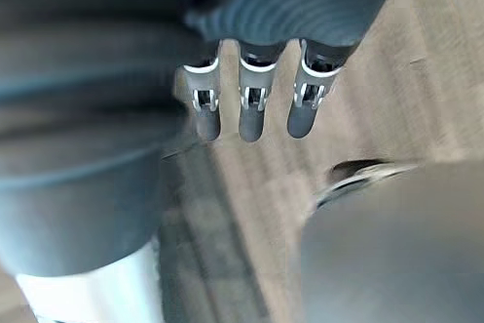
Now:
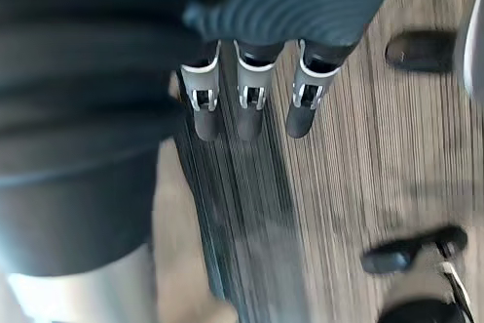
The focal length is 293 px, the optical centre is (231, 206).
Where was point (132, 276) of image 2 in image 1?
on the gripper
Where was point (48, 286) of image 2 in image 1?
on the gripper
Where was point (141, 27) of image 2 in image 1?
on the gripper
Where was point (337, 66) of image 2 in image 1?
on the gripper
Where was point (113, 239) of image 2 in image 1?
on the gripper
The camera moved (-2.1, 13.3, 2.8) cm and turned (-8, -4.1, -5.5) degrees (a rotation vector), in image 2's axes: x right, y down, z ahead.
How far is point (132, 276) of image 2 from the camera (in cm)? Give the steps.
Same point in image 1: it moves with the camera, so can't triangulate
Estimated depth ≈ 7.5 cm
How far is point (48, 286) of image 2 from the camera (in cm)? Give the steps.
Same point in image 1: it moves with the camera, so can't triangulate
Estimated depth ≈ 6.8 cm
